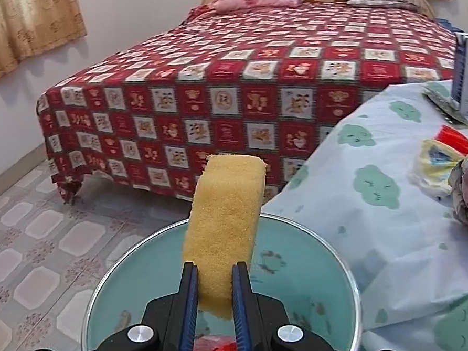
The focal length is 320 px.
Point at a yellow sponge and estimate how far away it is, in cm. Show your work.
Position in the image: (232, 182)
Edges: (187, 226), (254, 240)
Size in pixels = √((254 - 187)² + (240 - 226)²) = 68 px
Real size ≈ 2.9 cm
Depth = focal length × real size / size in pixels = 320 × 2.9 / 68 = 13.6 cm
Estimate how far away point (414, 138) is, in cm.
35.0
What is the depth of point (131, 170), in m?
1.180
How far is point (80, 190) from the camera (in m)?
1.615
